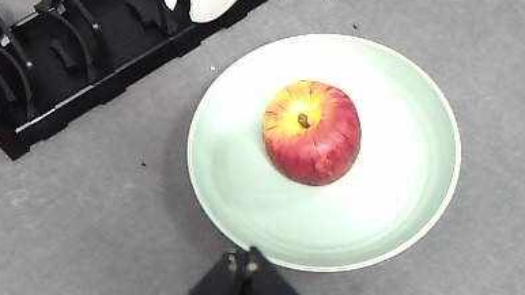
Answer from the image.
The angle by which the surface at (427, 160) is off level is 24°.
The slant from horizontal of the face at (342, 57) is 34°.
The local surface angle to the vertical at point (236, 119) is 73°.
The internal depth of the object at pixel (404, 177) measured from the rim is 2 cm.
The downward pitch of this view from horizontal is 61°.
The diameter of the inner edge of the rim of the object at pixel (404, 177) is 18 cm.
